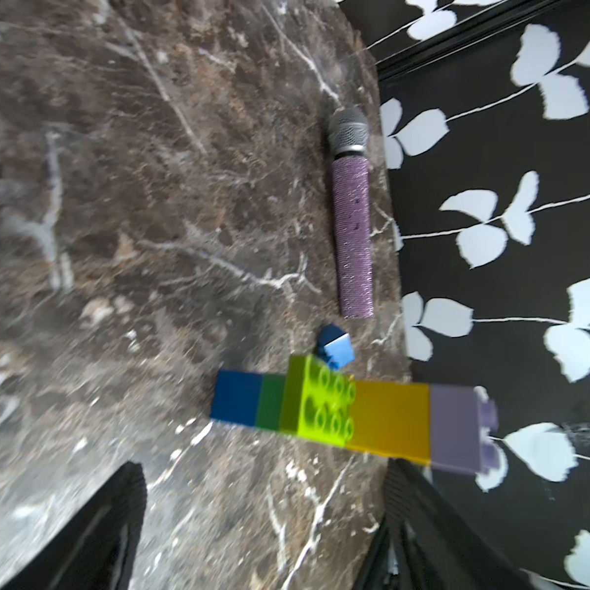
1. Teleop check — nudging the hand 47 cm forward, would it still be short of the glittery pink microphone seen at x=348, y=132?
Nope
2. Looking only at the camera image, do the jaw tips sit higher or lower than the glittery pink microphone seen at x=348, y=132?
In the camera image, the jaw tips appear lower than the glittery pink microphone seen at x=348, y=132.
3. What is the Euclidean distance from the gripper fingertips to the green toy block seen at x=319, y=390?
Roughly 0.058 m.
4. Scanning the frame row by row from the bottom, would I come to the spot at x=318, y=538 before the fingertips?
Yep.
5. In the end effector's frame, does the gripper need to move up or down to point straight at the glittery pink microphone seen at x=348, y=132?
Move up.
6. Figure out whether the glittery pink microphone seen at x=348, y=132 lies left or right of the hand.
That's right.
